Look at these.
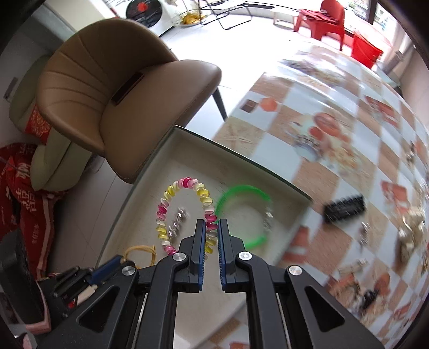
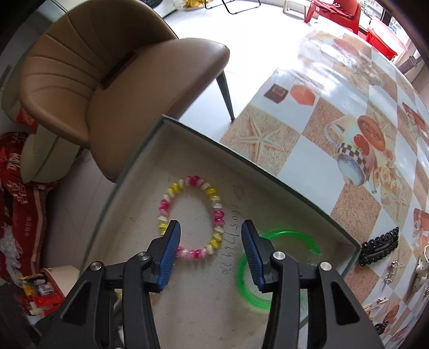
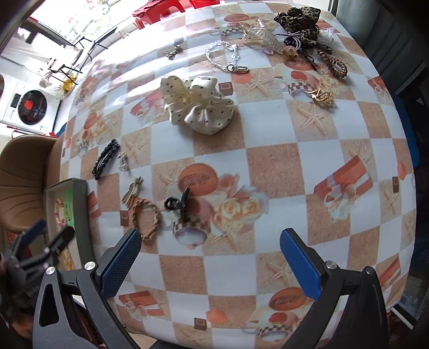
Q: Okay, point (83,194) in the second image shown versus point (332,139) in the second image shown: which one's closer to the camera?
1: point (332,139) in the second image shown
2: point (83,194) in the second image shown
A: 1
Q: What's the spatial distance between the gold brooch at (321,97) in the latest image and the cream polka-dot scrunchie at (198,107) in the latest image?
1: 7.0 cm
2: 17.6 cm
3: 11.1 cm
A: 2
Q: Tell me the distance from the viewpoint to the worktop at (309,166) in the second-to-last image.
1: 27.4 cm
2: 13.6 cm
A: 2
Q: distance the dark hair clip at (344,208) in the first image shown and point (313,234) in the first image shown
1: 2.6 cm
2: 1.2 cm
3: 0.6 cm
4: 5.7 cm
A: 4
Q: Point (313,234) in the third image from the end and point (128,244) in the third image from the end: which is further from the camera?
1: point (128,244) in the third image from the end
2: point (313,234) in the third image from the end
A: 1
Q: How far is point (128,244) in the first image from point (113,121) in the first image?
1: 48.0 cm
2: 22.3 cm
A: 1
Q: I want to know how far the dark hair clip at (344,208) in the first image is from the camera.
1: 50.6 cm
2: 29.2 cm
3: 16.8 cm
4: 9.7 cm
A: 3
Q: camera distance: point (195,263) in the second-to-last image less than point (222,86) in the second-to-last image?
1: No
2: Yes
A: 2
